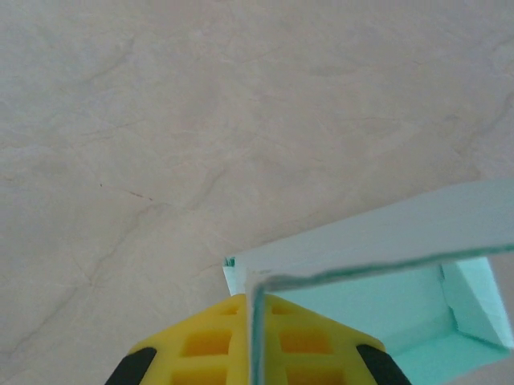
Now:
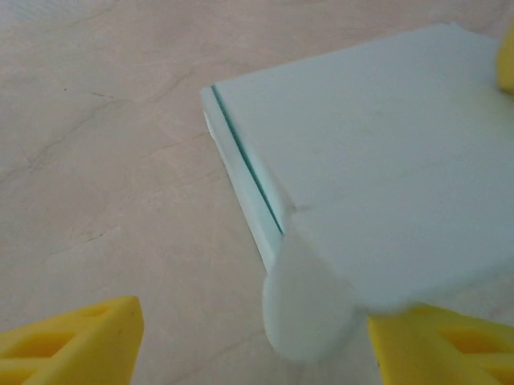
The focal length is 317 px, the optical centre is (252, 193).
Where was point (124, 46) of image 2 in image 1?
[151, 123]
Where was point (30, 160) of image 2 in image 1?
[89, 277]
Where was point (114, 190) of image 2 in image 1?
[173, 312]
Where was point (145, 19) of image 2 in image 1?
[168, 81]
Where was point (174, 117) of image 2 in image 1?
[215, 230]
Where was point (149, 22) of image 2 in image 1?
[173, 87]
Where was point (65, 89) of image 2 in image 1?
[101, 184]
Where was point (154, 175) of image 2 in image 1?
[205, 297]
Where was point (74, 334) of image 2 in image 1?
on the gripper
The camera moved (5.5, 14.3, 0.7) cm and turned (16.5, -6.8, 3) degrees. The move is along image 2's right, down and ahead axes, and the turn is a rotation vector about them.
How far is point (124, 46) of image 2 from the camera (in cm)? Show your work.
Match in image 1: (151, 123)
Lens distortion: small
With the camera's turn undone = (151, 123) rotated by (-16.5, 6.8, -3) degrees = (192, 220)
Disparity in y = 220 − 46 = 174 px
Pixels from centre = 220 − 193 = 27 px
Depth = (focal length × move down − pixels from centre × move ahead) / disparity = (317 × 14.3 − 27 × 0.7) / 174 = (4533.1 − 18.9) / 174 = 4514.2 / 174 = 25.9 cm
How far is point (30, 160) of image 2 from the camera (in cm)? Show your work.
Match in image 1: (89, 277)
Lens distortion: small
With the camera's turn undone = (89, 277) rotated by (-16.5, 6.8, -3) degrees = (124, 387)
Disparity in y = 387 − 160 = 227 px
Pixels from centre = 387 − 193 = 194 px
Depth = (focal length × move down − pixels from centre × move ahead) / disparity = (317 × 14.3 − 194 × 0.7) / 227 = (4533.1 − 135.8) / 227 = 4397.3 / 227 = 19.4 cm
